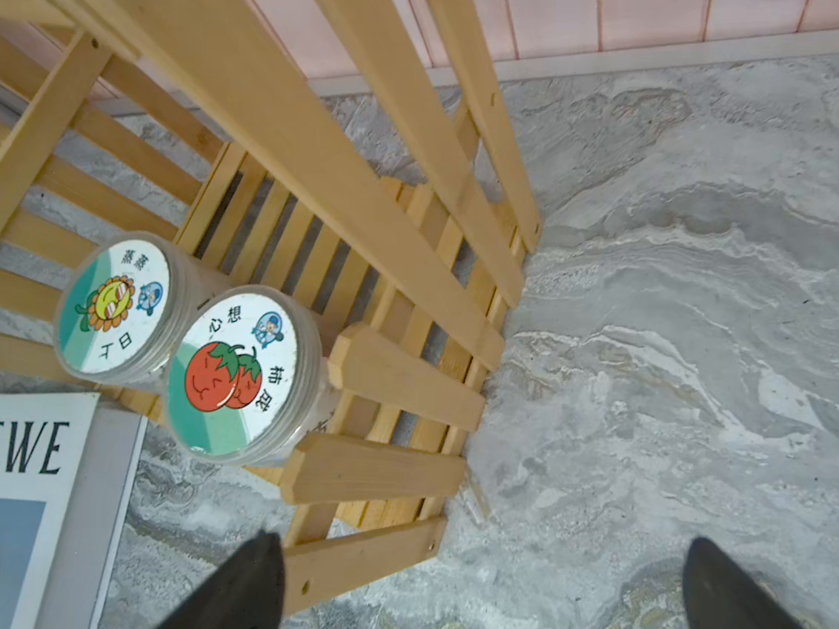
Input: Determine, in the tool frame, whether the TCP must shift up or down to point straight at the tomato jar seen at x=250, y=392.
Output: down
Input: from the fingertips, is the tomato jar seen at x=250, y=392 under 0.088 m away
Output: no
